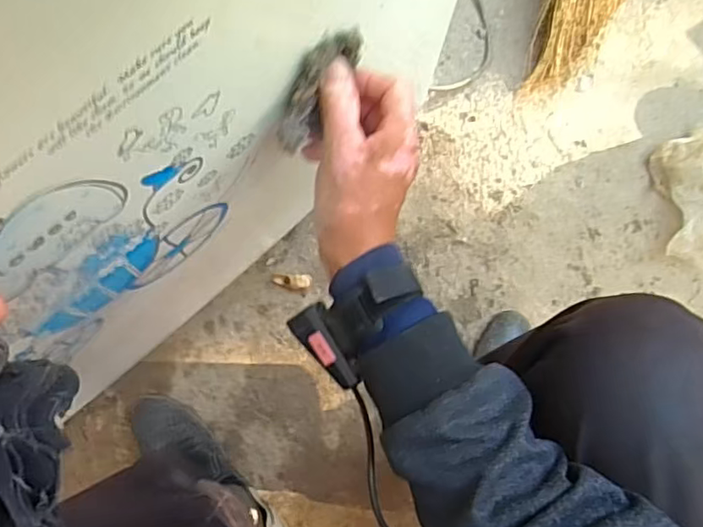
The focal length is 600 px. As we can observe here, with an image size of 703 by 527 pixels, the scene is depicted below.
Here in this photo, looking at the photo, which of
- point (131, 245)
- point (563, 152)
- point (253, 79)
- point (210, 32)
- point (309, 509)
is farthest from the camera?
point (563, 152)

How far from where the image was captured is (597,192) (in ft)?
3.055

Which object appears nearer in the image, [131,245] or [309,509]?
[131,245]

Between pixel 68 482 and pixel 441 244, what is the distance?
62.9 centimetres

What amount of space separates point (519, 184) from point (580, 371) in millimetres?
606

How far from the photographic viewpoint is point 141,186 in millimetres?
389

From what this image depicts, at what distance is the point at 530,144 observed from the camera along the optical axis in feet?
3.096

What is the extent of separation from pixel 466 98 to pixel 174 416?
0.641 m

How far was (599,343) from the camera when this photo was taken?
1.178ft

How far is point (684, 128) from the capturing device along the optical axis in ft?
3.067

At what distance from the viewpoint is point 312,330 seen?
0.445 metres

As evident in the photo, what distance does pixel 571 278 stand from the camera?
905 millimetres

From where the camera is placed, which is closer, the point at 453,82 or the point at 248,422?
the point at 248,422

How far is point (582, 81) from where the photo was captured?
95.7cm

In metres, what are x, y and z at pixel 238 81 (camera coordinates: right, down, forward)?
(-0.068, -0.108, 0.379)

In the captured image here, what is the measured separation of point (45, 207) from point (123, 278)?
0.156 metres

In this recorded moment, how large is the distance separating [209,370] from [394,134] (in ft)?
1.861

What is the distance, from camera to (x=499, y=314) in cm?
87.1

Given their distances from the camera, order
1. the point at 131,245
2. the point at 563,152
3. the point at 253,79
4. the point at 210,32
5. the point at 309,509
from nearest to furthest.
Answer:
the point at 210,32 < the point at 253,79 < the point at 131,245 < the point at 309,509 < the point at 563,152

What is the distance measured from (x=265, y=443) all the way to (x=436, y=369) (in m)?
0.547

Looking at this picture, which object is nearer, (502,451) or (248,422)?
(502,451)

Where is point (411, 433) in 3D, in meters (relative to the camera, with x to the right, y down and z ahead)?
(0.039, 0.110, 0.375)

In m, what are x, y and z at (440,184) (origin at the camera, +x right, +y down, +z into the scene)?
(0.137, -0.117, 0.922)
